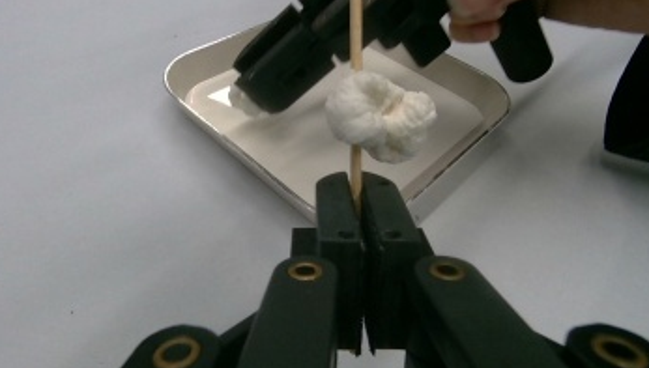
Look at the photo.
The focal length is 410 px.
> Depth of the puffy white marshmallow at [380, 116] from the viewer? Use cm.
7.7 cm
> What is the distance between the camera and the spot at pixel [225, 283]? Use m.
0.154 m
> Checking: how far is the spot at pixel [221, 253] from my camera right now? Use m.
0.163 m
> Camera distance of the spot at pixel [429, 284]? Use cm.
6.4 cm
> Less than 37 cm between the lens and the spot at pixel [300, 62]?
yes
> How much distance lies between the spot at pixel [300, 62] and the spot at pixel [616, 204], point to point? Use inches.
6.7 in
